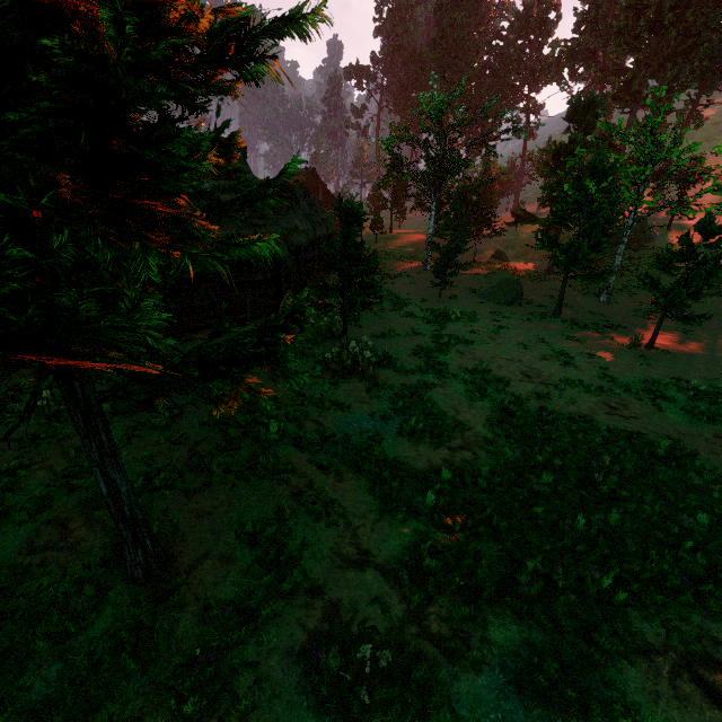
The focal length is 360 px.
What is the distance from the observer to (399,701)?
14.6 ft

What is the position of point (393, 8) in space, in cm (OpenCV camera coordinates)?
(507, -5554, 5688)

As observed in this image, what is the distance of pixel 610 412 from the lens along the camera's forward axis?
12.4 meters

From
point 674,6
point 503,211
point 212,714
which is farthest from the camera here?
point 503,211

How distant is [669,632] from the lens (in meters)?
5.29

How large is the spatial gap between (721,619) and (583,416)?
277 inches

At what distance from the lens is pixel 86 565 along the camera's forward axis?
5945 millimetres

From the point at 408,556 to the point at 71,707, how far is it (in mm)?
4713

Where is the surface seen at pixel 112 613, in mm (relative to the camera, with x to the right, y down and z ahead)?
(-3628, 3678, 5266)

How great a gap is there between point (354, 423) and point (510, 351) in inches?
382

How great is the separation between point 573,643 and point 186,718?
5.10m

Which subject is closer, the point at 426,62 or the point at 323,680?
the point at 323,680

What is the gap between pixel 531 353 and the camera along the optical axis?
16.8 m

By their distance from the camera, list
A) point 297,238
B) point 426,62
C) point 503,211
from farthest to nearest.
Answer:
point 503,211, point 426,62, point 297,238

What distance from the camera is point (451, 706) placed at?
4.44 m

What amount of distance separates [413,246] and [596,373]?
3041 cm

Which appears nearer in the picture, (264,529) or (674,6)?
(264,529)

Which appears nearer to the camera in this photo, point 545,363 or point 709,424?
point 709,424

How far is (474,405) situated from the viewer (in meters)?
12.2

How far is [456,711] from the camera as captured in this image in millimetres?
4418

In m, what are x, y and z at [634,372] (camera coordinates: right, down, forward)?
(11.69, 0.51, 15.42)

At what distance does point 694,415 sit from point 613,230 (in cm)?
1183

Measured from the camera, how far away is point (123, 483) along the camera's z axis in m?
4.99
